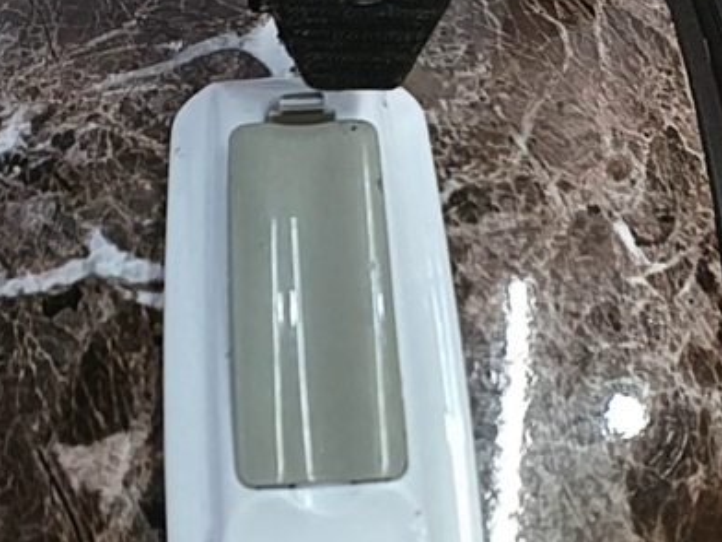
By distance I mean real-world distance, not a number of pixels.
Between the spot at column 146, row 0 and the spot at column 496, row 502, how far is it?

6 inches.

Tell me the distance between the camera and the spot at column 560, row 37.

6 inches.

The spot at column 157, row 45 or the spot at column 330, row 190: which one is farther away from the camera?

The spot at column 157, row 45.

